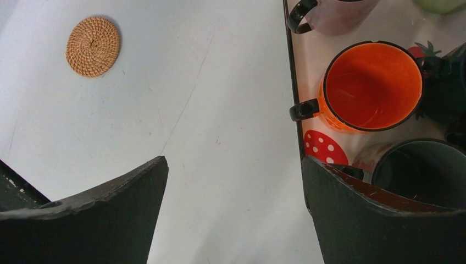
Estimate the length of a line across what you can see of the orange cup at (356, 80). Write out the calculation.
True size ~ 8.4 cm
Endpoints: (356, 43), (356, 131)
Size in the image = 131 - 43 = 88 px
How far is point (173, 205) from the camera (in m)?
0.344
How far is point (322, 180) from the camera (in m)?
0.113
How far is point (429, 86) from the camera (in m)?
0.255
